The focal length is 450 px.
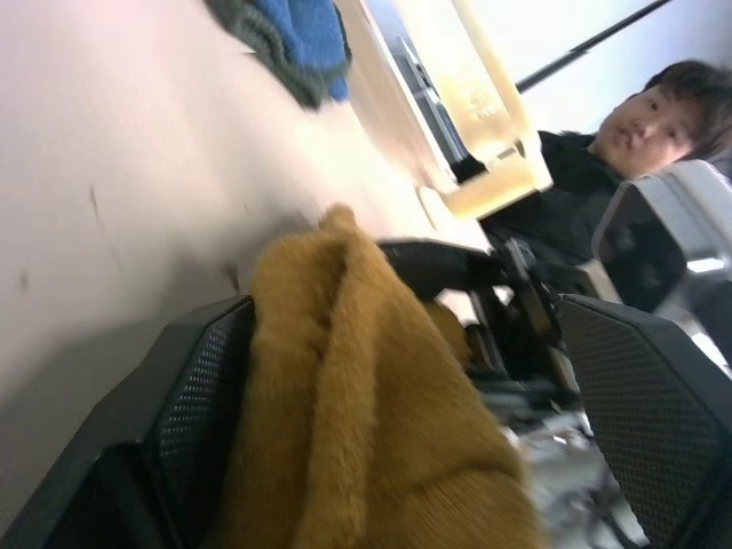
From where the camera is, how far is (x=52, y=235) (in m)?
0.086

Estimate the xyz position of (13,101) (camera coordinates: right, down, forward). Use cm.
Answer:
(-7.3, -3.7, 9.1)

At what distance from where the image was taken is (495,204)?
446 millimetres

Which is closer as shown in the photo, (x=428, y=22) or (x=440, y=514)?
(x=440, y=514)

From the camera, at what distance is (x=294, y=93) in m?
0.227

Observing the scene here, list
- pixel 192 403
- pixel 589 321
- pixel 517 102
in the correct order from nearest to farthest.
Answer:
pixel 192 403 → pixel 589 321 → pixel 517 102

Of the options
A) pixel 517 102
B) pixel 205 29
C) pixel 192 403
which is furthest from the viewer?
pixel 517 102

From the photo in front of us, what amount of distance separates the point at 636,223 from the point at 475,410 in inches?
3.69

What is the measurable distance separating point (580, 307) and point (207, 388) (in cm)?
7.2

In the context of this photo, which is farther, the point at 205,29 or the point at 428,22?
the point at 428,22

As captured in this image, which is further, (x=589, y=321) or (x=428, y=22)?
(x=428, y=22)

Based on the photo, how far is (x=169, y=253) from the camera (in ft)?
0.357

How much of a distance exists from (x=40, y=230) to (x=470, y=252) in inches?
5.84

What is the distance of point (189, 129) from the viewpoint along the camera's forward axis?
0.453 feet

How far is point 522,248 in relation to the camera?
191mm

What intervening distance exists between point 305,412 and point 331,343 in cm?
1.3

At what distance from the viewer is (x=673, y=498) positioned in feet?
0.205

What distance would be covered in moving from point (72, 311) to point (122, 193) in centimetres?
3.5

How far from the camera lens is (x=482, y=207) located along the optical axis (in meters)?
0.450

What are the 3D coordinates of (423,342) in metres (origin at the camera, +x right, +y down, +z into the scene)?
(0.012, 0.013, 0.096)

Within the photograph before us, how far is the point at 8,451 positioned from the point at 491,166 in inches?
16.88

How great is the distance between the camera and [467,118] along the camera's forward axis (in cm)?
33.4

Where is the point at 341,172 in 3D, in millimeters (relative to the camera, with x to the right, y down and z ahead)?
(-14, -57, 240)
